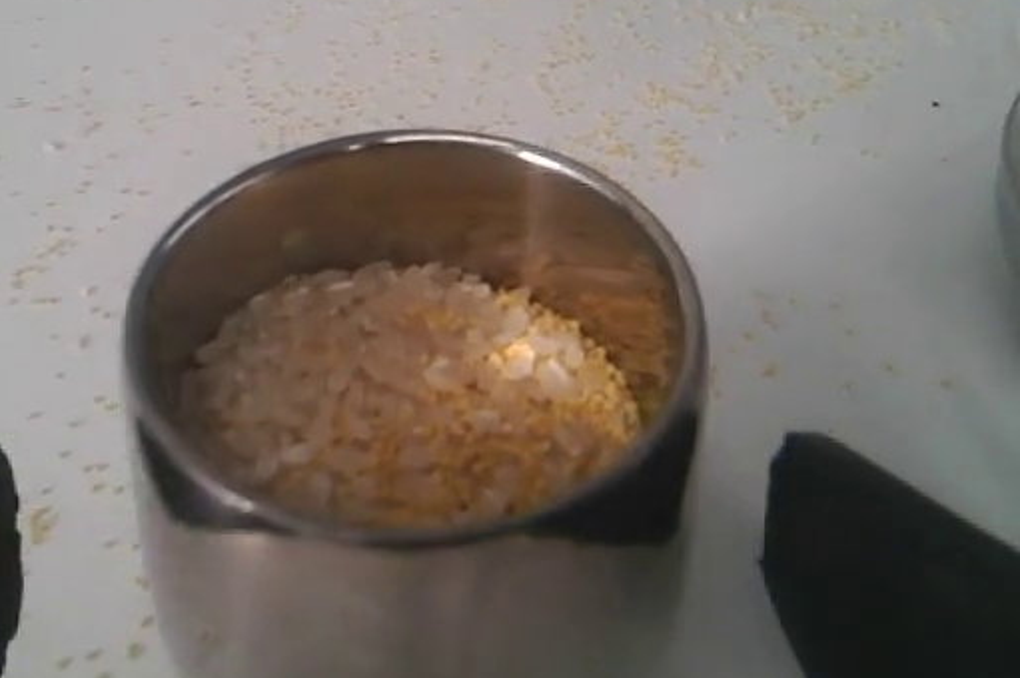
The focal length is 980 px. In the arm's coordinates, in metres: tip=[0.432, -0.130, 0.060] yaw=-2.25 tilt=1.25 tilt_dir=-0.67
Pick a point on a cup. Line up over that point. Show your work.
Cup: pixel (424, 629)
Where the gripper would land: (392, 509)
Offset right in the picture ~ 0.002 m
Offset up in the picture ~ -0.020 m
Picture right, in the arm's axes = (cos(yaw), sin(yaw)) = (cos(-2.25), sin(-2.25)) = (-0.628, -0.778)
Picture up, in the arm's axes = (-sin(yaw), cos(yaw)) = (0.778, -0.628)
Move = offset right * picture right + offset up * picture up = 0.002 * (-0.628, -0.778) + (-0.020) * (0.778, -0.628) = (-0.017, 0.011) m
Target = tip + move = (0.432, -0.130) + (-0.017, 0.011) = (0.415, -0.119) m
Distance to move = sqrt((-0.017)**2 + 0.011**2) = 0.02025 m
Already lined up (within 0.02 m)? 0.02025 >= 0.02, so no
